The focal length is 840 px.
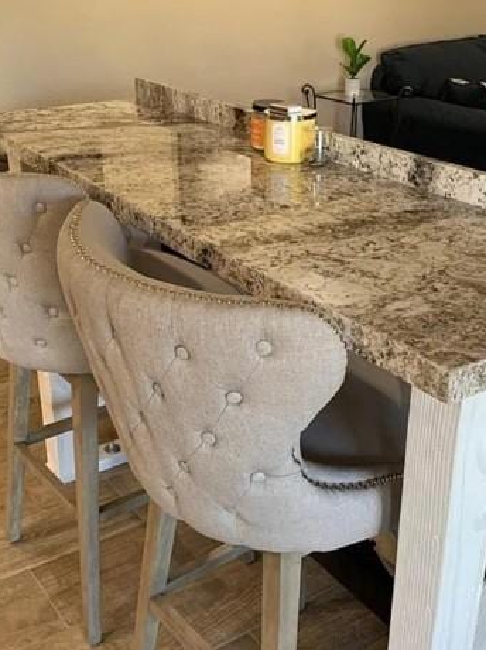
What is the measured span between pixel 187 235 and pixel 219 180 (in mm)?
345

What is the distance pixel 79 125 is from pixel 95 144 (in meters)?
0.25

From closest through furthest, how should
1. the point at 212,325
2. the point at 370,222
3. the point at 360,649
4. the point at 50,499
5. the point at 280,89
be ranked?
1. the point at 212,325
2. the point at 370,222
3. the point at 360,649
4. the point at 50,499
5. the point at 280,89

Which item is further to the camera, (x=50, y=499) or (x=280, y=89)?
(x=280, y=89)

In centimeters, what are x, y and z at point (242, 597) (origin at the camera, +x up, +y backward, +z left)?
(-64, -196, 0)

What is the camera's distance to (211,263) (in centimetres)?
126

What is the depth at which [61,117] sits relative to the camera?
221cm

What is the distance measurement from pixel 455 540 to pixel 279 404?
274 mm

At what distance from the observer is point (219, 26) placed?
12.8ft

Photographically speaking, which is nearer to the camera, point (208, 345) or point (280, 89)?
point (208, 345)

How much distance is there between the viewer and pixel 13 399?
2.00 meters

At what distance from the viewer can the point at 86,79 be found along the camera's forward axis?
3.61m

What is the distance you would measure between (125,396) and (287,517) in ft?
0.88

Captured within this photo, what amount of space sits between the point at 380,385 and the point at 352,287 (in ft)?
1.14

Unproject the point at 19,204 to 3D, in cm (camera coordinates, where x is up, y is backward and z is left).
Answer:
(21, -147, 39)

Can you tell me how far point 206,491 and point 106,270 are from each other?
0.32m

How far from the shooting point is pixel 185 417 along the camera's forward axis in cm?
103

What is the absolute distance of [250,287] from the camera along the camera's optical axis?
117 cm

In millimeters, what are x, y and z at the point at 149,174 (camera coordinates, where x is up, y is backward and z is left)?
(298, -1659, 186)

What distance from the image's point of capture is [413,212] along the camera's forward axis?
4.65 ft

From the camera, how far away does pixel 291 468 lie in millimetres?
1045

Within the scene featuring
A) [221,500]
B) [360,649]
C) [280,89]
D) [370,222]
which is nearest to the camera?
[221,500]
